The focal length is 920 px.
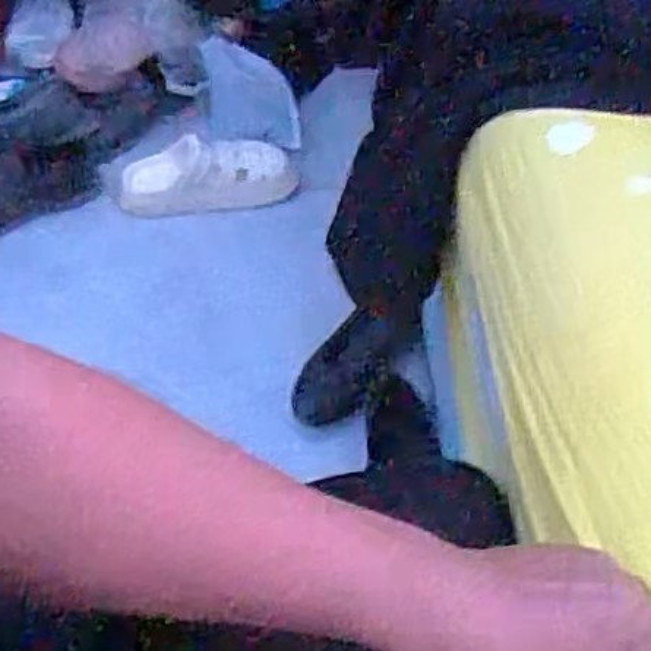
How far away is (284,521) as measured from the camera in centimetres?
39.8

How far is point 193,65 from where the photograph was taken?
57.26 inches

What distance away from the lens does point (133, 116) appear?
1.492m

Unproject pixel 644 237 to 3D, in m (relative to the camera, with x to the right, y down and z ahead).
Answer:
(0.218, -0.059, 0.612)

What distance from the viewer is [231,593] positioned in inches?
15.30

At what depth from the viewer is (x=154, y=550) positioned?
1.230 ft

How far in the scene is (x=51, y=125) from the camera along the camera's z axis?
1.517 metres

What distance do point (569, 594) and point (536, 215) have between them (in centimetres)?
33.2

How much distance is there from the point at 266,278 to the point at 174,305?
0.141m

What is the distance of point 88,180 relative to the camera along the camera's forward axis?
1.513m

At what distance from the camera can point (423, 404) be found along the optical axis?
3.578 feet

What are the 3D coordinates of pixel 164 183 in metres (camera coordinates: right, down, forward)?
(-0.243, -0.217, 1.415)

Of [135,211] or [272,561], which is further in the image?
[135,211]

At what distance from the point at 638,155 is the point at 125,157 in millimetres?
1001

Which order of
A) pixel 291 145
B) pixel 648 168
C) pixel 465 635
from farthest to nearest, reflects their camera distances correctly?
pixel 291 145 → pixel 648 168 → pixel 465 635

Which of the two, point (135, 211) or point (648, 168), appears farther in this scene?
point (135, 211)

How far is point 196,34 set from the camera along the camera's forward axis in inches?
56.61

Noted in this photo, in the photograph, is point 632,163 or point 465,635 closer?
point 465,635

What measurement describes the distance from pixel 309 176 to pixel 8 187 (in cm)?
49.0

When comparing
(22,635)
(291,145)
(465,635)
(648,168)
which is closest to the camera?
(22,635)

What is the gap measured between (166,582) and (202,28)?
1207mm

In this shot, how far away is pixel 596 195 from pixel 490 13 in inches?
17.78

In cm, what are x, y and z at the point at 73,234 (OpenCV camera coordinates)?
(-37.6, -13.9, 142.0)
